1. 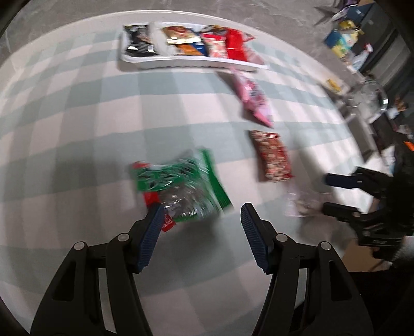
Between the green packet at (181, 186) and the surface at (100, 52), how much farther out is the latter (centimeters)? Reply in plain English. About 7.3 centimeters further away.
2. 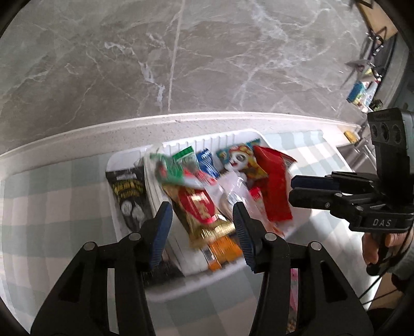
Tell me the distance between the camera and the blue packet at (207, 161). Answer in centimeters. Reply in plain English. That's 26.5 centimeters.
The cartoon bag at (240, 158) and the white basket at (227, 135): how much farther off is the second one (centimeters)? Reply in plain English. Around 7.1 centimeters deeper.
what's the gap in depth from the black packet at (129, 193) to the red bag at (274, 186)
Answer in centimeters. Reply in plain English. The red bag at (274, 186) sits 5.1 centimeters further back.
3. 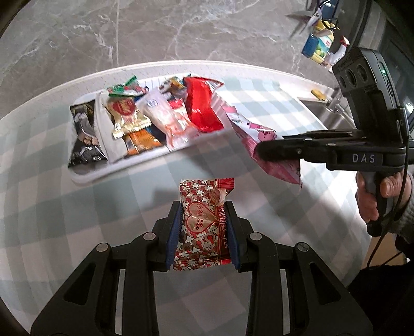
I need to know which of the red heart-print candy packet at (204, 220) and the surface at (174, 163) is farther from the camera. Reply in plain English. Looks like the surface at (174, 163).
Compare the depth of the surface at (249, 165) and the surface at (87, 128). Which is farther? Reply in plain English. Looks like the surface at (249, 165).
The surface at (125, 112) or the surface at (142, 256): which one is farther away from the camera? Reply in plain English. The surface at (125, 112) lies farther out.
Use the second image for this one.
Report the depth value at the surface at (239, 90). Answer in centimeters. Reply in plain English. Roughly 27.6 centimeters from the viewpoint.
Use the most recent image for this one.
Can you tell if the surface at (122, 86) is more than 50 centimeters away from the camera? nope
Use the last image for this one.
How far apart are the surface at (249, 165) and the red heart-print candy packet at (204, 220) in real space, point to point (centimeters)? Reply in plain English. Around 18.9 centimeters.
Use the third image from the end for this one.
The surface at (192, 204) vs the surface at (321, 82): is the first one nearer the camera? yep
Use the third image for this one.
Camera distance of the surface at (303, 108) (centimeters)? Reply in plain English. Around 50.3 centimeters.
